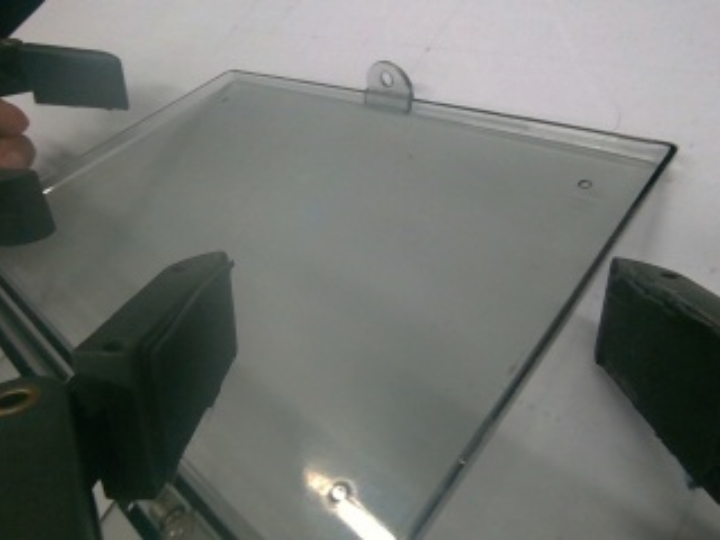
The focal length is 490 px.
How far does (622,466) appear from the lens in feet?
0.300

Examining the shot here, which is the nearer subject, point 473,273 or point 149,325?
point 149,325

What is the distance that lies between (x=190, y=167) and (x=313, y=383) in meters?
0.118

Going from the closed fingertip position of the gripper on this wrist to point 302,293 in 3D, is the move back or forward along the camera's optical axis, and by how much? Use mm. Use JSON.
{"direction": "forward", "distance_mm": 33}

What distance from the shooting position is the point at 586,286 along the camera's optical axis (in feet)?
0.364

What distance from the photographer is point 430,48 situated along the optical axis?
0.177 meters

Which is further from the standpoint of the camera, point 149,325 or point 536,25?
point 536,25

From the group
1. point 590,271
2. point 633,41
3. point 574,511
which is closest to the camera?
point 574,511

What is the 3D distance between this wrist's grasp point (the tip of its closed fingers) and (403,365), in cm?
1.7

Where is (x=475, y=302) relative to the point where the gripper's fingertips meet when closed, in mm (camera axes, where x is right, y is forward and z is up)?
(16, 9, 0)

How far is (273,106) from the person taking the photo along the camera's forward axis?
0.200 m

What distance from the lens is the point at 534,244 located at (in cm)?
12.2

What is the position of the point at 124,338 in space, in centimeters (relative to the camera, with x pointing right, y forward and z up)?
(-3.1, 6.6, -0.9)

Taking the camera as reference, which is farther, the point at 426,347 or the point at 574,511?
the point at 426,347

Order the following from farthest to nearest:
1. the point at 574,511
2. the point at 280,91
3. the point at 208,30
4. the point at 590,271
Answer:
the point at 208,30 → the point at 280,91 → the point at 590,271 → the point at 574,511

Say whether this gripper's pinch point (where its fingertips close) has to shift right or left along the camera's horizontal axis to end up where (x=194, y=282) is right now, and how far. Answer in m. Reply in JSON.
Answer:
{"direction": "left", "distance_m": 0.041}

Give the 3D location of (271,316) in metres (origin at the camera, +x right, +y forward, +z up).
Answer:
(-0.026, 0.145, -0.014)

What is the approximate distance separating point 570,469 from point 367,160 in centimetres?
10.8

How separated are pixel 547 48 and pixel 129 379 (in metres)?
0.152

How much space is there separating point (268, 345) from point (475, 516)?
7.1cm

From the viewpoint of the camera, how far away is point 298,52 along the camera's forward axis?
0.212 meters

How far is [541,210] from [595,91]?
4.3cm

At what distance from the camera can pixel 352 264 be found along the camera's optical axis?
0.143m

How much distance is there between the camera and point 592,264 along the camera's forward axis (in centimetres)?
11.3

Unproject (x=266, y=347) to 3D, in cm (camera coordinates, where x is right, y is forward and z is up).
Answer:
(-2.6, 14.0, -2.2)

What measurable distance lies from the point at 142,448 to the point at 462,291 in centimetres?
8.2

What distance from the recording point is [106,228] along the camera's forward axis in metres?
0.205
